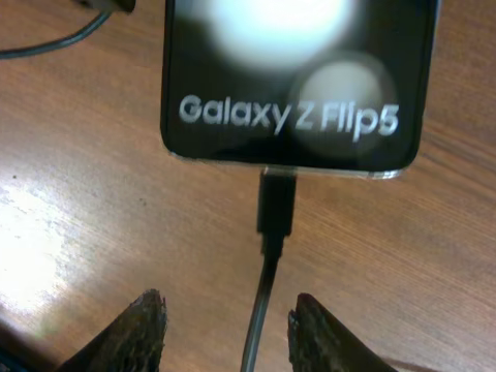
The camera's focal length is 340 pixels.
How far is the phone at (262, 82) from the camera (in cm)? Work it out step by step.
Real size ≈ 6.9 cm
Opposite edges: (164, 78), (426, 89)
Apparent size = sqrt((426 - 164)^2 + (89 - 78)^2) = 262 px
Depth = focal length * real size / apparent size = 340 * 6.9 / 262 = 9.0 cm
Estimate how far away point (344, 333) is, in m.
0.07
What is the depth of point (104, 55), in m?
0.32
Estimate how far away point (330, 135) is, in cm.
8.8
